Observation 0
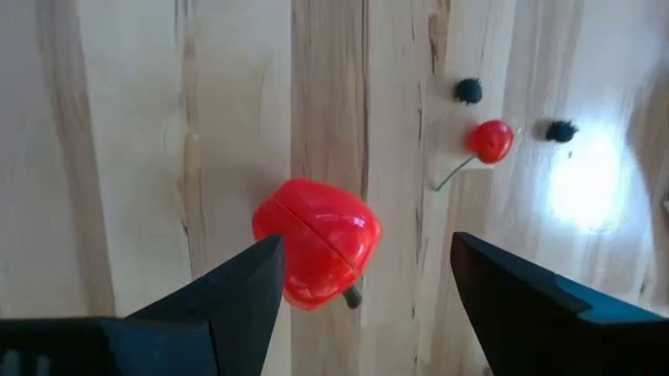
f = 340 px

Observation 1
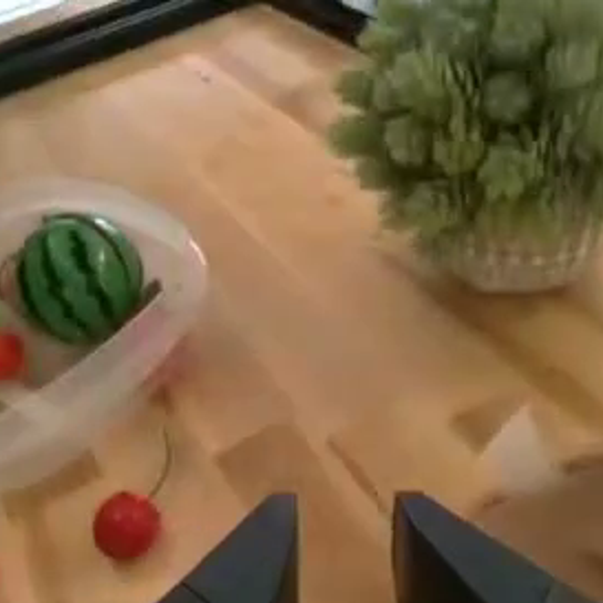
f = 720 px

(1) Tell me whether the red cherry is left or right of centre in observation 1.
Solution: left
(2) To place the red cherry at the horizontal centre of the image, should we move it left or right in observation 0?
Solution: left
